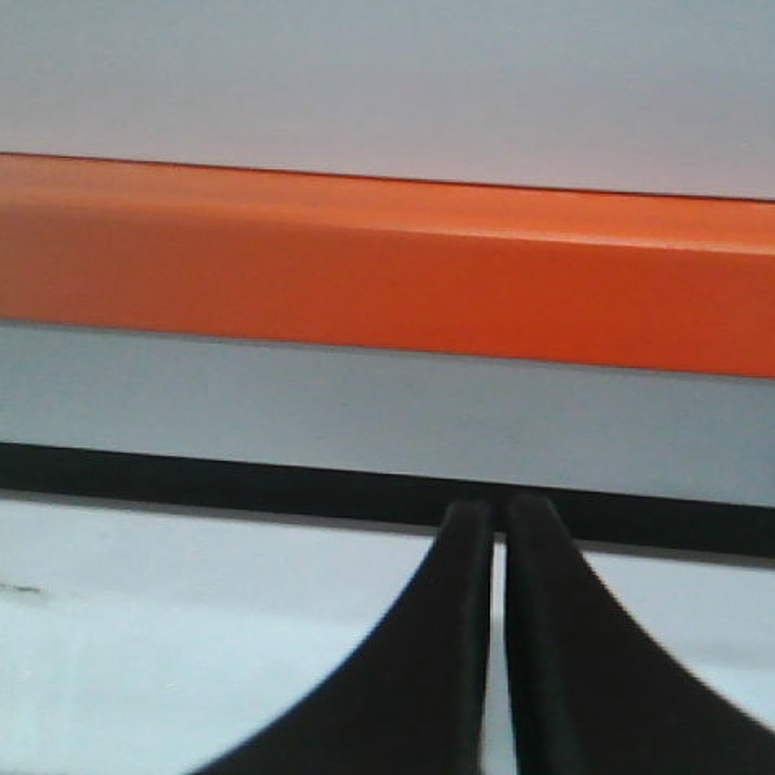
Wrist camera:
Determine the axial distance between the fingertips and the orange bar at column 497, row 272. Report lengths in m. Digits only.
0.048
